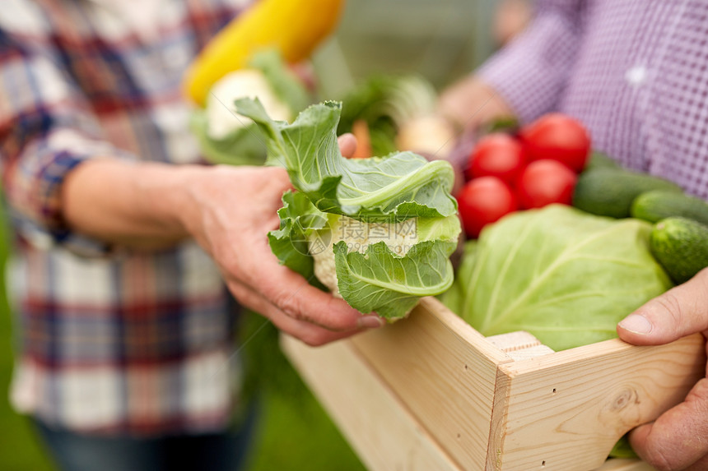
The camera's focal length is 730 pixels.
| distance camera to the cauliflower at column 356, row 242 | 52.5 cm. |
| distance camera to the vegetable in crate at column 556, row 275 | 59.6 cm. |
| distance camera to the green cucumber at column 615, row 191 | 66.5 cm. |
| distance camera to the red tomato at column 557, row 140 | 73.6 cm. |
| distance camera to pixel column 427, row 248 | 52.5 cm. |
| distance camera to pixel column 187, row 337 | 102.5 cm. |
